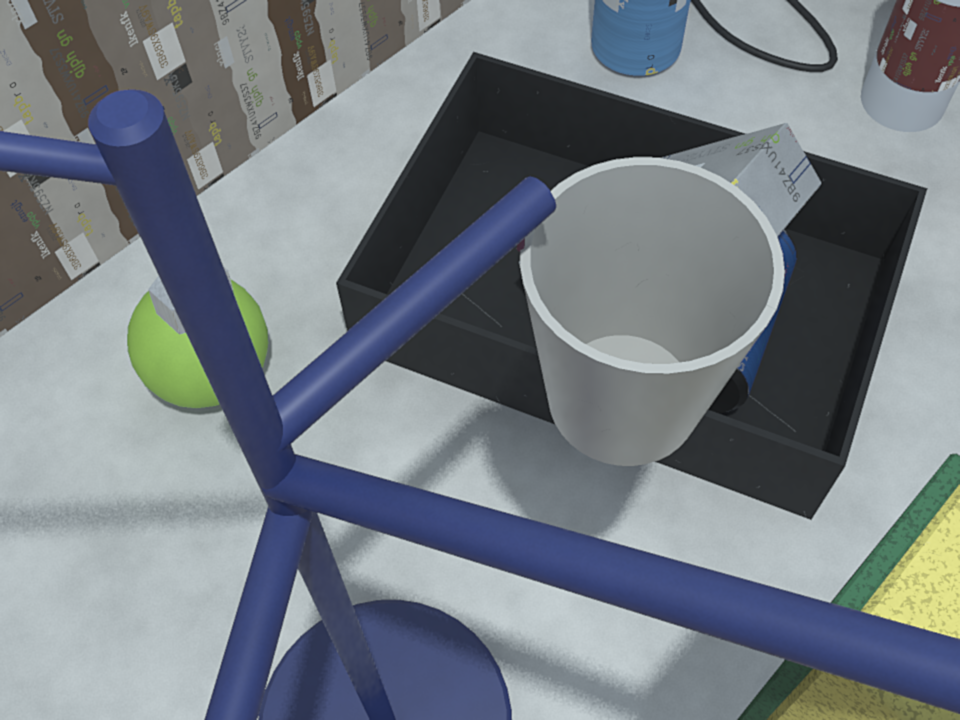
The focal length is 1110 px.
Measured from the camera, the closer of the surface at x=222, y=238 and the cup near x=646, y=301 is the cup near x=646, y=301.
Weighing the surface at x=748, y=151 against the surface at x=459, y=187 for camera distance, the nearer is the surface at x=748, y=151.
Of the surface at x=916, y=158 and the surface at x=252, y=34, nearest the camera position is the surface at x=916, y=158.
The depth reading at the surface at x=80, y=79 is 955mm.
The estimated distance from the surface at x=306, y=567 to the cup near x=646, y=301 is 151mm.
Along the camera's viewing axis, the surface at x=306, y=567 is 358mm out.
